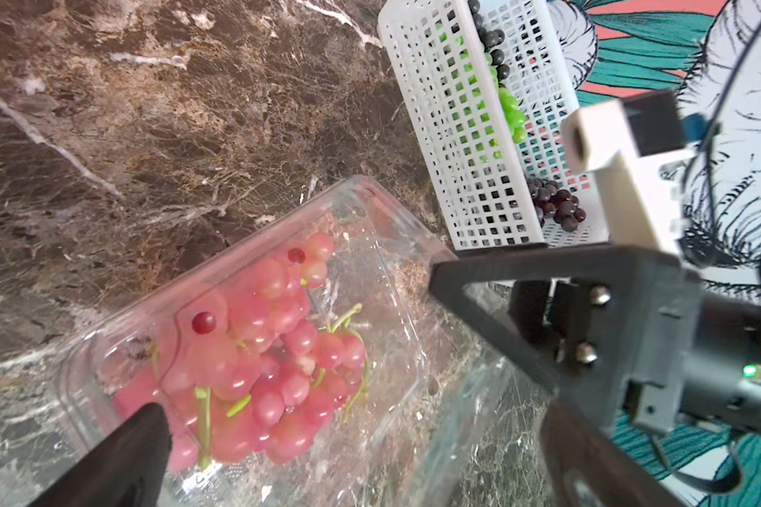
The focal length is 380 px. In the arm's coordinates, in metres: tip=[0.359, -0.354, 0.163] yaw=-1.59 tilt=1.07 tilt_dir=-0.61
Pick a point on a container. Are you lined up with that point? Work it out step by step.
Container: pixel (358, 497)
Going straight down, the gripper lands at: (149, 388)
Offset right in the picture ≈ 0.147 m
Offset up in the picture ≈ -0.073 m
Picture right, in the arm's axes = (cos(yaw), sin(yaw)) = (cos(-1.59), sin(-1.59)) = (-0.019, -1.000)
Picture up, in the arm's axes = (-sin(yaw), cos(yaw)) = (1.000, -0.019)
Move = offset right · picture right + offset up · picture up = 0.147 · (-0.019, -1.000) + (-0.073) · (1.000, -0.019) = (-0.076, -0.146) m
Target = tip + move = (0.359, -0.354) + (-0.076, -0.146) = (0.283, -0.500) m
Distance to move = √((-0.076)² + (-0.146)²) = 0.165 m
Lined up (within 0.02 m)? 0.165 ≥ 0.02, so no
